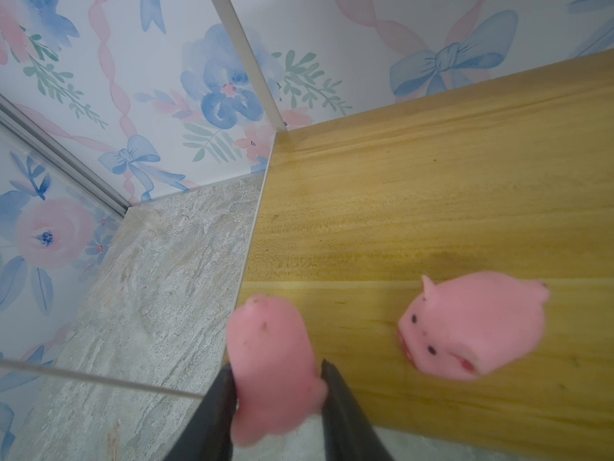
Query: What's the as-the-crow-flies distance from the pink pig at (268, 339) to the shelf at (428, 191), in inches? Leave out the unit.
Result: 4.8
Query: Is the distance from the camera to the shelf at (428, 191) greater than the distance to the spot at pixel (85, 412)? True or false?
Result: false
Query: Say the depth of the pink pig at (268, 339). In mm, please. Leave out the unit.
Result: 84
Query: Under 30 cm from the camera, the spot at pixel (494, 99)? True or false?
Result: true
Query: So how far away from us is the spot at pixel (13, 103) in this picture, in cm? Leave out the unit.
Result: 39.7
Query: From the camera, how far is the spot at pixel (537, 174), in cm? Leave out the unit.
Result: 14.5
